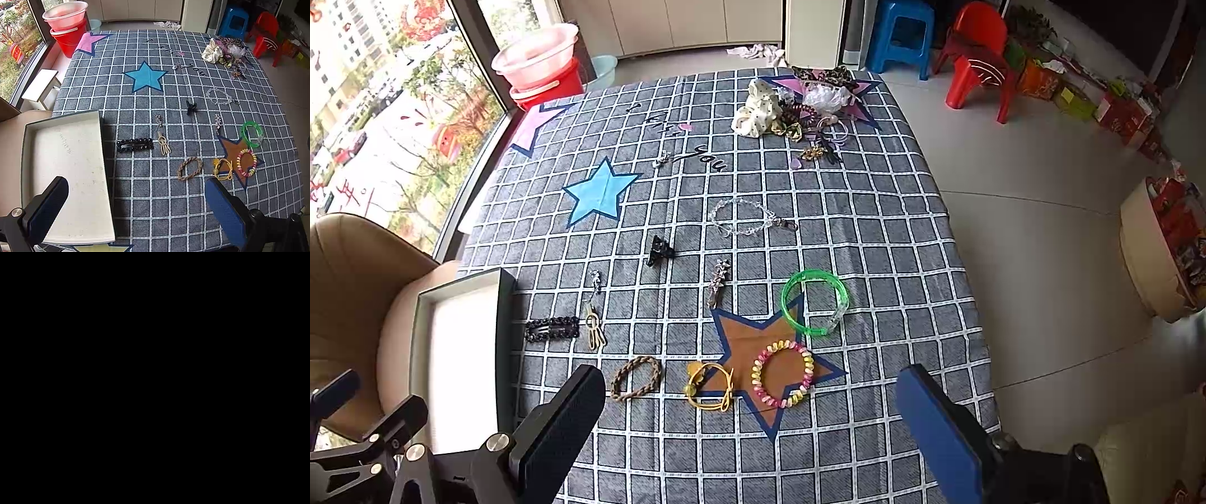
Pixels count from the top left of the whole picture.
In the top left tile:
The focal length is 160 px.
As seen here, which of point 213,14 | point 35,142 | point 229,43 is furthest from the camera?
point 213,14

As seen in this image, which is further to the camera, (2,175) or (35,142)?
(2,175)

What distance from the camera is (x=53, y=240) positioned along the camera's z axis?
229mm

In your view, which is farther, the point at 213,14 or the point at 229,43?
the point at 213,14

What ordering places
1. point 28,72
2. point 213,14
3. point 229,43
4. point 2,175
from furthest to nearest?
point 213,14 > point 28,72 > point 229,43 > point 2,175

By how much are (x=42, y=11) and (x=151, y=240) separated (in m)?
1.698

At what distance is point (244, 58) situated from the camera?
587 millimetres

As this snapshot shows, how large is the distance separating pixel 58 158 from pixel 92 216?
15.9 cm

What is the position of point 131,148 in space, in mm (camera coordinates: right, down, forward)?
(-53, 49, 361)

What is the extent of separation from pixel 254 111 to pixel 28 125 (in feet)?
2.148

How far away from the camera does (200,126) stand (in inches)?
15.90

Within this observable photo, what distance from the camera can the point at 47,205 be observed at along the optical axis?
70 mm

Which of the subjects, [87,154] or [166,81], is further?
[166,81]

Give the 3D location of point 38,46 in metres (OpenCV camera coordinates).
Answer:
(-1.035, -0.755, 1.087)

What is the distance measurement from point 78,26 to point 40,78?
537 mm

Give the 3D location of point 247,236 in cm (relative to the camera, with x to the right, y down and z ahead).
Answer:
(4.8, 5.3, 5.7)

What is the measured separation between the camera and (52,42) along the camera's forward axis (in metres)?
1.192

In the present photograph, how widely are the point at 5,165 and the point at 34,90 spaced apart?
0.670m

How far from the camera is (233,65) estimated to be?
0.533 metres

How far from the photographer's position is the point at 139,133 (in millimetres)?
382

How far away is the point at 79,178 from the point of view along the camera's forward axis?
31.5 centimetres

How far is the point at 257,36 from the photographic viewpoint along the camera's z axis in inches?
55.03

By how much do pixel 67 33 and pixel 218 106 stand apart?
4.161 feet
